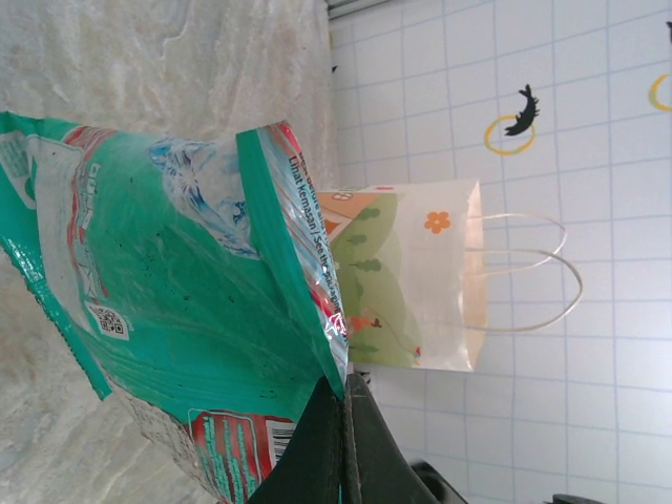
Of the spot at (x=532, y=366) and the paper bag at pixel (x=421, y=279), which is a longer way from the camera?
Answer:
spot at (x=532, y=366)
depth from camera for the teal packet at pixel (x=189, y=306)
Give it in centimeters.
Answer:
11.2
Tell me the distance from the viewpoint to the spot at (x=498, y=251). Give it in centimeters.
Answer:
73.0
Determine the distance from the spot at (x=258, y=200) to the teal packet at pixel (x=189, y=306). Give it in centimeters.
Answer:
4.3
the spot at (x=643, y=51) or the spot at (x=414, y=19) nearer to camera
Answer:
spot at (x=643, y=51)
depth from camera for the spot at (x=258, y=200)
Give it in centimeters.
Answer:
8.7
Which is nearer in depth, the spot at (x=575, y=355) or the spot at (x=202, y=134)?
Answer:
spot at (x=202, y=134)
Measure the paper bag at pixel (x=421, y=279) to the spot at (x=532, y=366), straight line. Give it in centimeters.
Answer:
45.3
